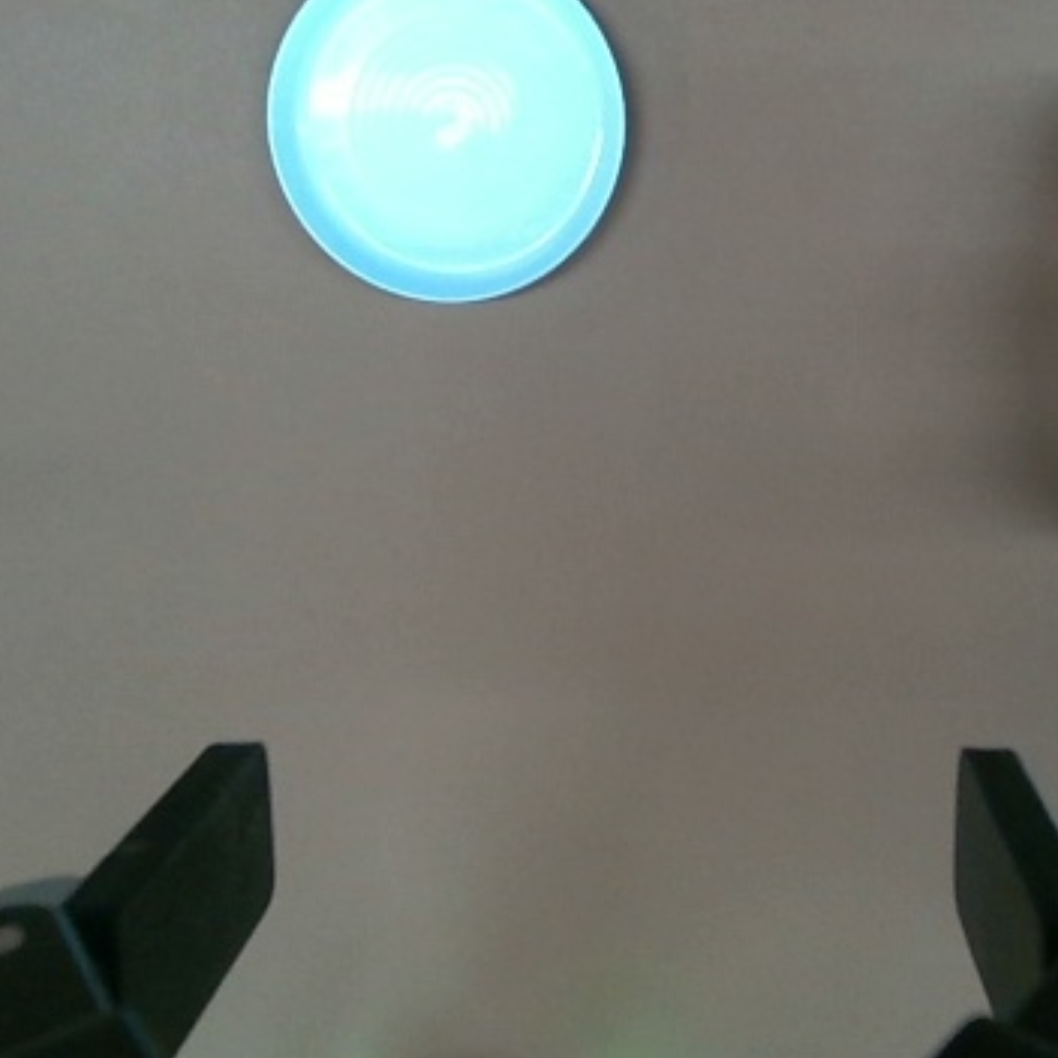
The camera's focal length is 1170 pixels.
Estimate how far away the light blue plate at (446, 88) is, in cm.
60.8
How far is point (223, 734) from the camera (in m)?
0.680
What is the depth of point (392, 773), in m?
0.684
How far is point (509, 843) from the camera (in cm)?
69.2
